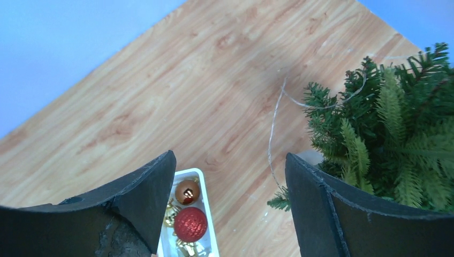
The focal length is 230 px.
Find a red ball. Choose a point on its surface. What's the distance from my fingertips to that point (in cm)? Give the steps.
Where the fingertips would meet: pixel (228, 157), depth ≈ 14.9 cm
Red ball: pixel (191, 221), depth ≈ 37.9 cm
Ahead = object depth − fingertip depth = 37.9 − 14.9 = 23.0 cm
Right of the fingertips ≈ -6.4 cm
Down from the fingertips ≈ 13.2 cm
Total distance = √(ahead² + right² + down²) = √(23.0² + (-6.4)² + 13.2²) = 27.3 cm
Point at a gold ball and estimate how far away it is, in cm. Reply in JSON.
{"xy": [188, 189], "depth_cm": 42.6}
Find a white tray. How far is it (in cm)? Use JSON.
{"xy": [191, 171], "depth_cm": 41.5}
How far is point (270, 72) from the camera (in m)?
0.548
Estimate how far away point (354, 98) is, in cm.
21.5
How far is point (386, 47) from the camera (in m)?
0.589
